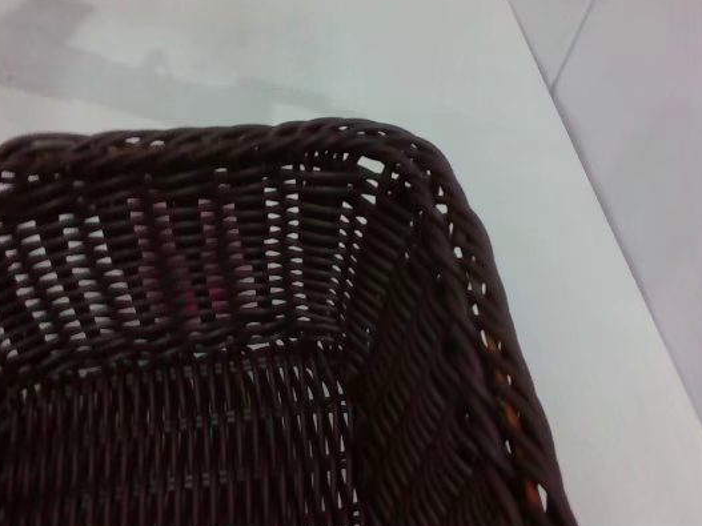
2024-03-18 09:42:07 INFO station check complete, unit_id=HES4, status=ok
Identify whichever of the surface at x=640, y=173 and the surface at x=256, y=390 lies farther from the camera. Format: JSON

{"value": "surface at x=640, y=173"}

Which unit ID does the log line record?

HES4

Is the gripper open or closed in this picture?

Can't tell; no gripper is visible

The surface at x=658, y=489 and the surface at x=592, y=199: how much farther off is the second one? [inches] No need to be exact. Format: JSON

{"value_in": 6}

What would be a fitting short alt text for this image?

Dark woven basket on a white surface

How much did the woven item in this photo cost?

Can't tell from the photo

am i right that the surface at x=533, y=207 is further from camera than the surface at x=200, y=425
Format: JSON

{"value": true}

Where along the depth axis is the spot located at x=197, y=277, counting from the camera? [inches] No need to be exact. Format: JSON

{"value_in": 13}

